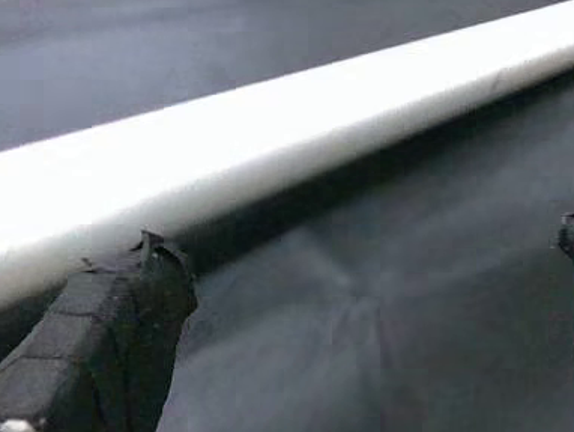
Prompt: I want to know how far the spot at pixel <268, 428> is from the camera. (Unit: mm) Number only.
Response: 185

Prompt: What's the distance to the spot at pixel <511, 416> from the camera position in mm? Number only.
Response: 191

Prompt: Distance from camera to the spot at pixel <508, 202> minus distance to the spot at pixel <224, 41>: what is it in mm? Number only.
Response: -85

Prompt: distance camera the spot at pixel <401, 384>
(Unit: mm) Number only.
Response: 198

